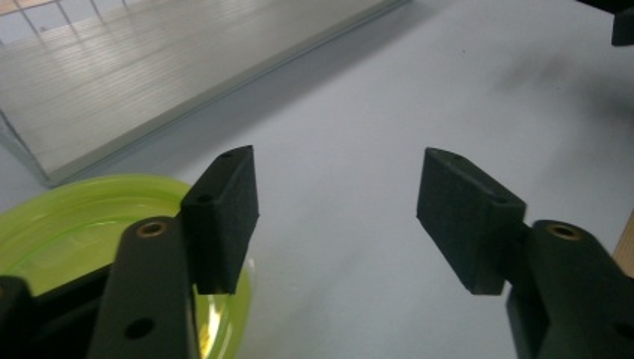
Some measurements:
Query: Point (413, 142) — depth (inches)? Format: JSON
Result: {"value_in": 9.7}
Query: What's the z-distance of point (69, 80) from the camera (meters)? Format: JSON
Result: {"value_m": 0.236}
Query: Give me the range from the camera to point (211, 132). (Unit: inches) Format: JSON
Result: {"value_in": 9.3}
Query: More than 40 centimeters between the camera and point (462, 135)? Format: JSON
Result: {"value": false}
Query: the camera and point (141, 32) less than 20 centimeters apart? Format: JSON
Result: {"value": false}
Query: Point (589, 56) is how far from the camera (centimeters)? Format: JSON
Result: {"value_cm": 33.8}
